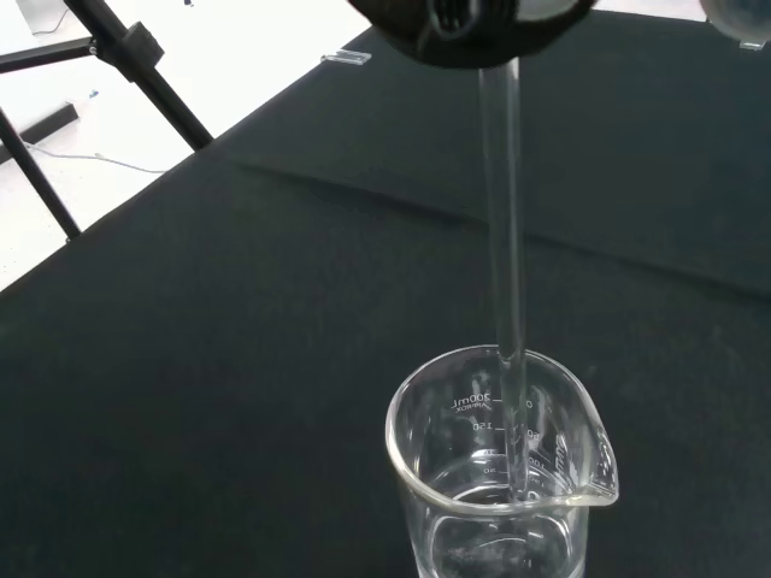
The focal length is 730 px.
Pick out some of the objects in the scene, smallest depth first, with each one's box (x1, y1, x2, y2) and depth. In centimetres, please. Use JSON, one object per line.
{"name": "clear glass beaker", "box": [386, 346, 618, 578], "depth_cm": 27.0}
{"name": "black tripod", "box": [0, 0, 213, 240], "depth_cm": 57.4}

